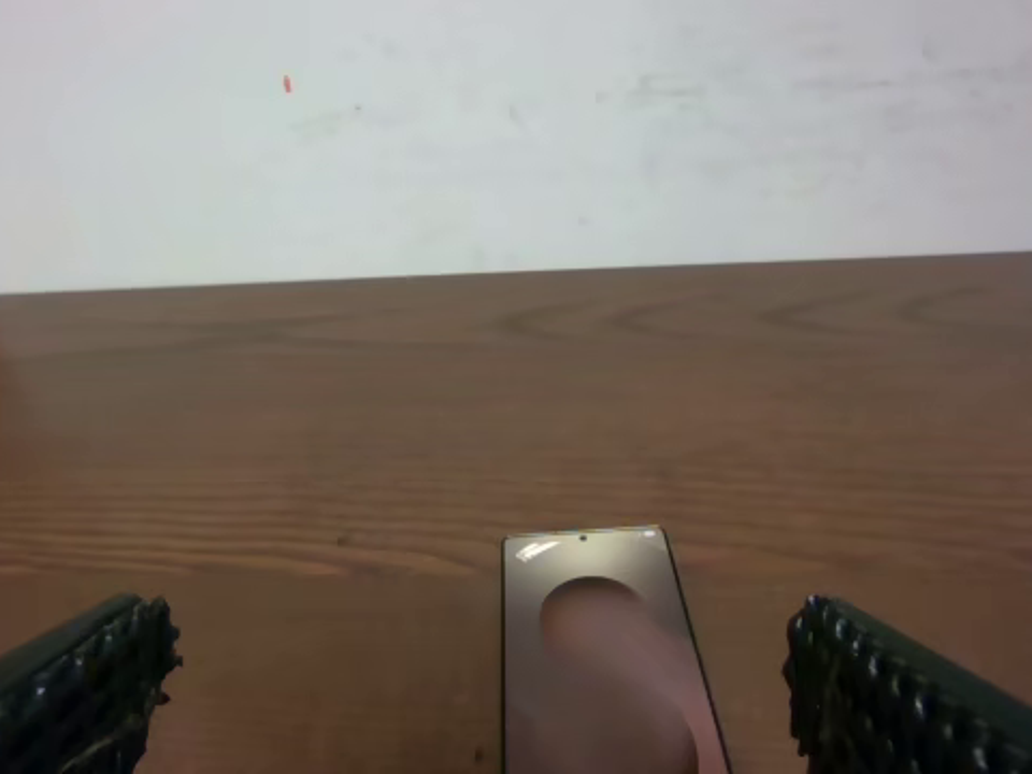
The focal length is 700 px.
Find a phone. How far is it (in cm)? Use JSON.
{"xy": [607, 686], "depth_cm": 26.7}
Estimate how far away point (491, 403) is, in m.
0.435
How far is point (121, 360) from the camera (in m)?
0.525
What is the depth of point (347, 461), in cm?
39.9
